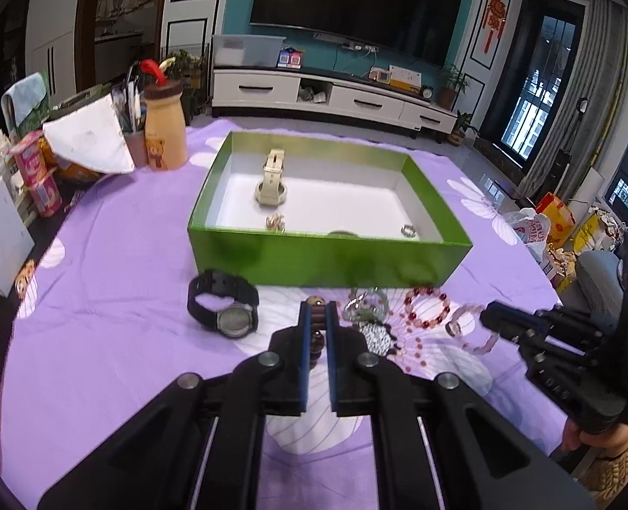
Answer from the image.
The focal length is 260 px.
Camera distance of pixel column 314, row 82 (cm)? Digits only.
161
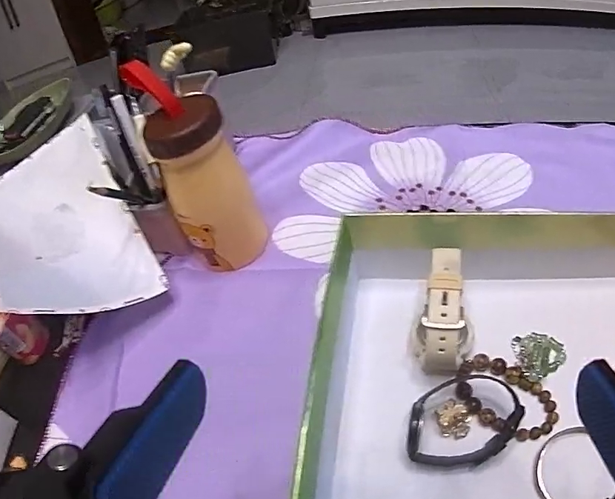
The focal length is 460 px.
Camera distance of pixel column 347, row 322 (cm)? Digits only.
31
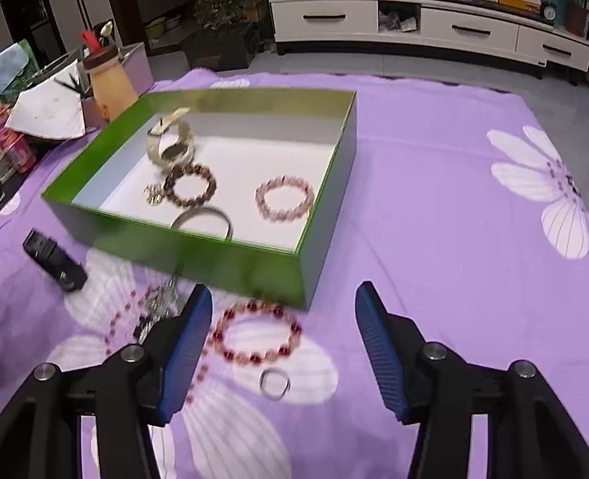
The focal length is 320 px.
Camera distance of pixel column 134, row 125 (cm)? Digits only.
36
